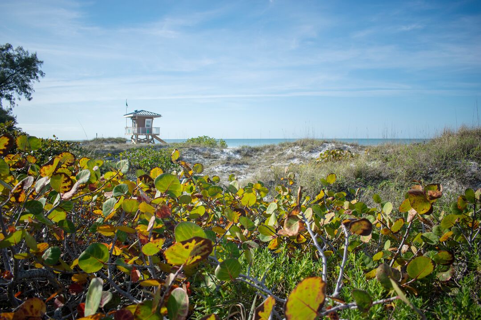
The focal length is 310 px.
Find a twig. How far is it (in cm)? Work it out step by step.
Location: (343, 263)
Edge pixels: (336, 296), (344, 225)
Apparent span = √((344 − 336)² + (296 − 225)²) = 71 px
Physical span ≈ 19.2 cm
Distance = focal length × physical span ÷ apparent span = 310 × 19.2 ÷ 71 = 83.8 cm
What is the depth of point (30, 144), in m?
0.95
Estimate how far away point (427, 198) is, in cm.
86.2
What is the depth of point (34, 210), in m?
0.86
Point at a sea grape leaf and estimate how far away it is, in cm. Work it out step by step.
Location: (188, 251)
Edge pixels: (165, 258), (211, 245)
Apparent span = √((211 − 165)² + (258 − 245)²) = 48 px
Physical span ≈ 12.3 cm
Distance = focal length × physical span ÷ apparent span = 310 × 12.3 ÷ 48 = 79.4 cm
